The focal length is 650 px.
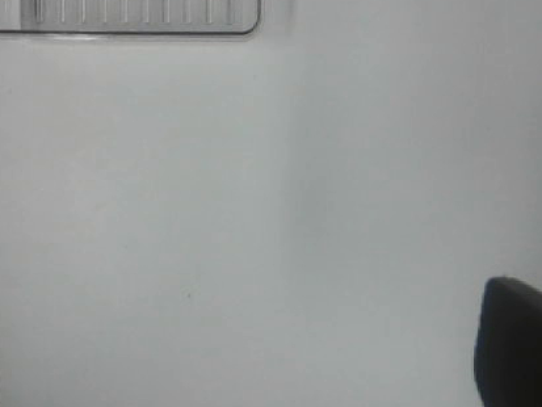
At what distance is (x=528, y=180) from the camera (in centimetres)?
34.2

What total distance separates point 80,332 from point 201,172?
0.345 feet

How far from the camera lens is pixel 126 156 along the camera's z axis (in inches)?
13.25

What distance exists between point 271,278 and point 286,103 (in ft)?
0.299

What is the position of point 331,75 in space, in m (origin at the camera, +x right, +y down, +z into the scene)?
(0.031, -0.066, 0.336)

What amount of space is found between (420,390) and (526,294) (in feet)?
0.815

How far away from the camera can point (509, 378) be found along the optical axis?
0.113 meters

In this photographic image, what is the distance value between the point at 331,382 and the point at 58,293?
149 mm

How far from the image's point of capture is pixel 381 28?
0.334 m

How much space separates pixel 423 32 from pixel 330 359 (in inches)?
6.81

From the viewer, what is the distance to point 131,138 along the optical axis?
13.23 inches

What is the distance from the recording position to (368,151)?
339 mm

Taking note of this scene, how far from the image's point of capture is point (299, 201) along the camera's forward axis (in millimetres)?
340

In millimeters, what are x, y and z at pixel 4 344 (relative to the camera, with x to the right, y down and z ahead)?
(-140, 74, 342)

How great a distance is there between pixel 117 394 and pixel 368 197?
0.166 m

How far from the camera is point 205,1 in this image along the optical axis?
331 mm

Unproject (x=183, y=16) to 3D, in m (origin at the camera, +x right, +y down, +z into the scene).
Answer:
(-0.045, -0.096, 0.331)

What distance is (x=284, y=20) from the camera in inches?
13.11
